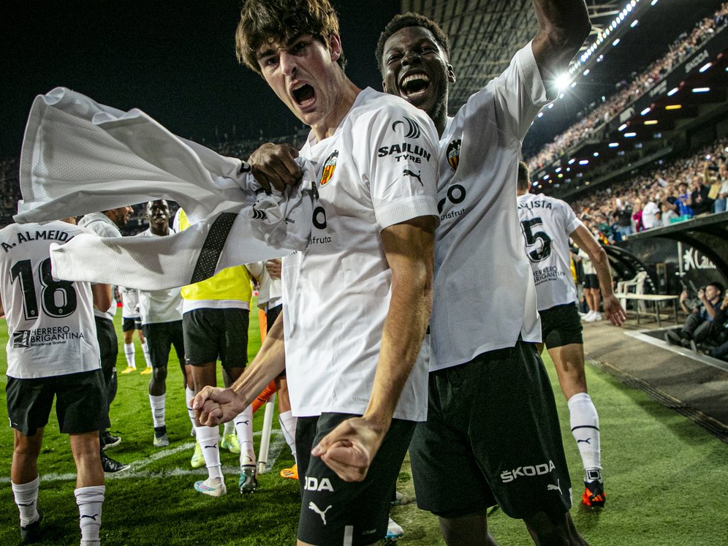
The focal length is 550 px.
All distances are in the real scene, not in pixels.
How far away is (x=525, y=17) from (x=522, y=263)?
3363 centimetres

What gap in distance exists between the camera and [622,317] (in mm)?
3708

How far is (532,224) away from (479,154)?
2379 mm

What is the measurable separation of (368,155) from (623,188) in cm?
3571

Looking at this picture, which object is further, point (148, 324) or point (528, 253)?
point (148, 324)

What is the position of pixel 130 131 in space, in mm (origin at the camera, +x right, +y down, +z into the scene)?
(-565, -343, 1352)

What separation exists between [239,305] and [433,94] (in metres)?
3.02

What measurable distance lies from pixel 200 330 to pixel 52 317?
1.19 m

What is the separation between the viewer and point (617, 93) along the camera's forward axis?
3521cm

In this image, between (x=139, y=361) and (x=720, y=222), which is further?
(x=139, y=361)

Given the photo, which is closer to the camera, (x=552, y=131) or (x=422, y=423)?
(x=422, y=423)

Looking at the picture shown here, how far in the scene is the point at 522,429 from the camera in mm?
1800

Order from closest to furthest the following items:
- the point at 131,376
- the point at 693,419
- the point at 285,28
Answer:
the point at 285,28 < the point at 693,419 < the point at 131,376

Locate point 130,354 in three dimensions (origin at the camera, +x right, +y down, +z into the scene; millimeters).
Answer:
(-4748, 1665, 11371)

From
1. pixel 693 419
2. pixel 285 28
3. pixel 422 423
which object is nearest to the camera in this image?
pixel 285 28

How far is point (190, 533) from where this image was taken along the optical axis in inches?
145

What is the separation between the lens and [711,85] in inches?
910

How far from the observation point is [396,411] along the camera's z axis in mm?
1396

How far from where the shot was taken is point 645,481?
389cm

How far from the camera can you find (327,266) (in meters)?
1.48

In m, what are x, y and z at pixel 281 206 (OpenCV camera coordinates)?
(-0.22, -0.18, 1.46)

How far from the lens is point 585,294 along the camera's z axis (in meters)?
15.6

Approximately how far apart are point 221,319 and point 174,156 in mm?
3446
